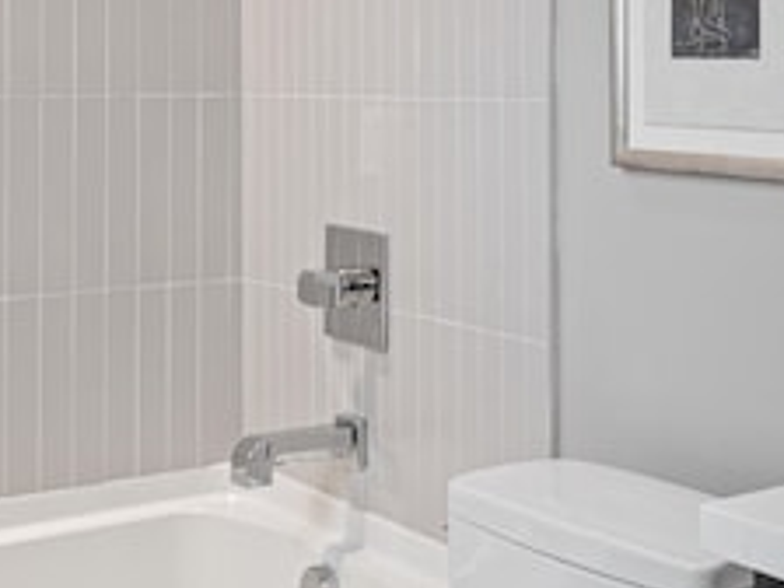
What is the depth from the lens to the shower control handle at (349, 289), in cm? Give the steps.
Edge pixels: (343, 224), (343, 348)
Actual span across the line of sight ≈ 17.7 cm
Span in pixels = 348 - 224 = 124 px
Focal length ≈ 1680 px
Depth = focal length * actual span / span in pixels = 1680 * 17.7 / 124 = 239.8 cm
